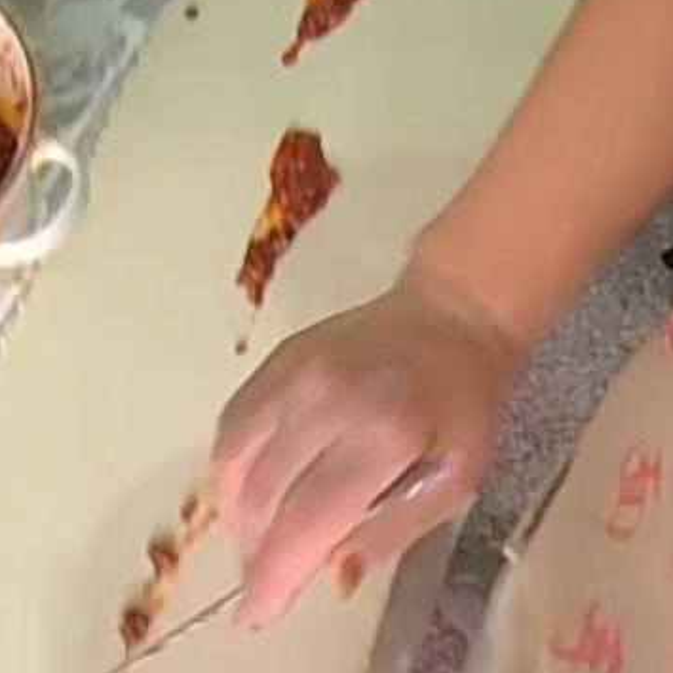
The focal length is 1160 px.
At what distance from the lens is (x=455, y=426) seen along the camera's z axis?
391mm

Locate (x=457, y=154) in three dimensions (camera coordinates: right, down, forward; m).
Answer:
(0.064, -0.098, 0.634)

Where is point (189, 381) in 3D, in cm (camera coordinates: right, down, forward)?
(-7.4, 2.2, 57.1)

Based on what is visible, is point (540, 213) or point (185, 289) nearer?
point (540, 213)

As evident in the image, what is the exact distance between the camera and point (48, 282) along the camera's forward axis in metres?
0.583

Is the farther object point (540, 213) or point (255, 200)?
point (255, 200)

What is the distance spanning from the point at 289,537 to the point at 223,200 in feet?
0.894

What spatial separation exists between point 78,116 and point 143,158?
53 millimetres

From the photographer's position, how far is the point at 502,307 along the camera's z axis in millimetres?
411

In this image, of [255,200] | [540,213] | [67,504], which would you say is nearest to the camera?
[540,213]

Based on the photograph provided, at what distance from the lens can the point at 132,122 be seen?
63.1cm

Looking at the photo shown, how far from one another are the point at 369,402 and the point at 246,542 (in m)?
0.066

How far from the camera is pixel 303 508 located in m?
0.382

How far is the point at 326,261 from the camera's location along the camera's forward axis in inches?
23.22

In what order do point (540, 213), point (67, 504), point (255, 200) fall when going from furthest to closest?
point (255, 200) → point (67, 504) → point (540, 213)

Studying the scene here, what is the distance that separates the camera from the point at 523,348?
0.409 metres

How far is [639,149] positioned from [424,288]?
0.085 metres

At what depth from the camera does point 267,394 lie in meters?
0.402

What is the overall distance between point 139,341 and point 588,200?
10.09 inches

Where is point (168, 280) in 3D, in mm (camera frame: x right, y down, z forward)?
(-87, -29, 591)

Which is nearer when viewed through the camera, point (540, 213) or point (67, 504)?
point (540, 213)

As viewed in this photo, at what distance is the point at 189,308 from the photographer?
1.918 ft

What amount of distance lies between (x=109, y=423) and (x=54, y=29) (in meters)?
0.258
